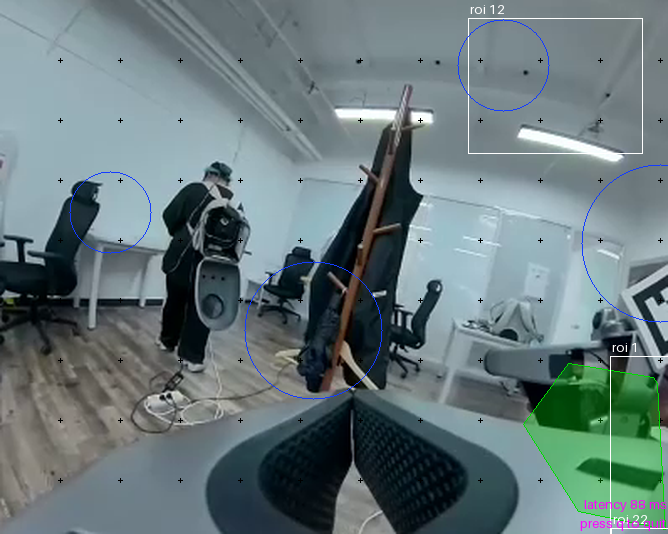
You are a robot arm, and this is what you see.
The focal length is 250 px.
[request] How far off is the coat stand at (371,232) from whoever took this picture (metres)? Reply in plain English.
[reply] Around 0.85 metres.
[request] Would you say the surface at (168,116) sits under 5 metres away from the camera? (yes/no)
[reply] Yes.
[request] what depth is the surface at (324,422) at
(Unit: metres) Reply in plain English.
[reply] Estimated at 0.09 metres.
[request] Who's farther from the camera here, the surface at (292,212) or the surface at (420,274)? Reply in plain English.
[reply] That's the surface at (292,212).
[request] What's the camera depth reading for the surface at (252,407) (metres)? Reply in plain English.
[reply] I'd estimate 1.51 metres.
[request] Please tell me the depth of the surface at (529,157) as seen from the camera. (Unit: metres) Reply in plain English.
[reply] The surface at (529,157) sits about 3.24 metres away.
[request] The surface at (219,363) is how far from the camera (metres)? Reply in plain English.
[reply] About 1.96 metres from the camera.
